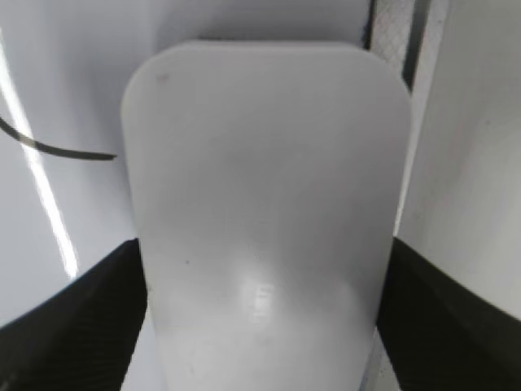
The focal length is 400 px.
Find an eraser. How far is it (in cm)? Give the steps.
Position in the image: (264, 212)
Opposite edges: (135, 216), (394, 216)
Size in the image = 394 − 135 = 259 px
Actual size ≈ 6.0 cm
Distance from the camera = focal length × actual size / size in the image = 400 × 6.0 / 259 = 9.3 cm
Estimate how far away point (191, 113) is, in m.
0.081
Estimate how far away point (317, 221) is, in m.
0.092
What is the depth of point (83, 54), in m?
0.109
